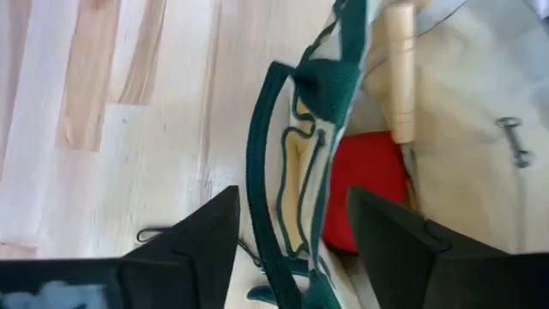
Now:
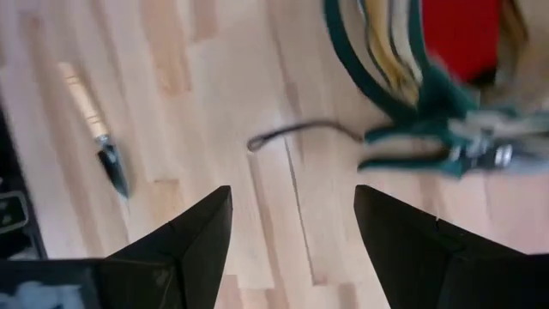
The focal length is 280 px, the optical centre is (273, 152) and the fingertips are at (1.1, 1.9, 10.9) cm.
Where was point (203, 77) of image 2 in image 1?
[115, 142]
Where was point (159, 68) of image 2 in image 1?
[67, 116]
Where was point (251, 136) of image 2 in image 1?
[146, 224]
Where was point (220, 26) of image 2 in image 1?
[152, 97]
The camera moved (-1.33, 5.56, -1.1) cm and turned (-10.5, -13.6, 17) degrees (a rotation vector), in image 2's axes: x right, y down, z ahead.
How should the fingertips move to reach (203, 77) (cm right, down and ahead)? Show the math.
Match in image 1: (115, 142)
Lens distortion: small
Corrected for the turn = (115, 142) rotated by (10.5, 13.6, -17) degrees = (188, 128)
Shift in y = 128 - 77 = 51 px
Pixels from centre = 128 - 152 = -24 px
Depth = (focal length * move down - pixels from centre * move ahead) / shift = (280 * 5.56 - (-24) * (-1.1)) / 51 = (1556.8 - 26.4) / 51 = 1530.4 / 51 = 30.0 cm
Right of the camera = (x - centre x) * depth / focal length = (203 - 273) * 30.0 / 280 = -7.5 cm
Down from the camera = (y - centre y) * depth / focal length = (77 - 152) * 30.0 / 280 = -8.0 cm
From the fingertips = (right, down, depth) - fingertips = (-7.5, -8.0, 30.0) - (1.1, 1.9, 10.9) = (-8.6, -9.9, 19.1) cm
Between the fingers? no
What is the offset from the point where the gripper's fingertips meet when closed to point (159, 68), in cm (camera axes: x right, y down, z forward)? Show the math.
Match in image 1: (67, 116)
Lens distortion: small
Corrected for the turn = (67, 116) rotated by (10.5, 13.6, -17) degrees = (144, 118)
Shift in y = 118 - 68 = 50 px
Pixels from centre = 118 - 152 = -34 px
Depth = (focal length * move down - pixels from centre * move ahead) / shift = (280 * 5.56 - (-34) * (-1.1)) / 50 = (1556.8 - 37.4) / 50 = 1519.4 / 50 = 30.4 cm
Right of the camera = (x - centre x) * depth / focal length = (159 - 273) * 30.4 / 280 = -12.4 cm
Down from the camera = (y - centre y) * depth / focal length = (68 - 152) * 30.4 / 280 = -9.1 cm
From the fingertips = (right, down, depth) - fingertips = (-12.4, -9.1, 30.4) - (1.1, 1.9, 10.9) = (-13.5, -11.0, 19.5) cm
Between the fingers? no
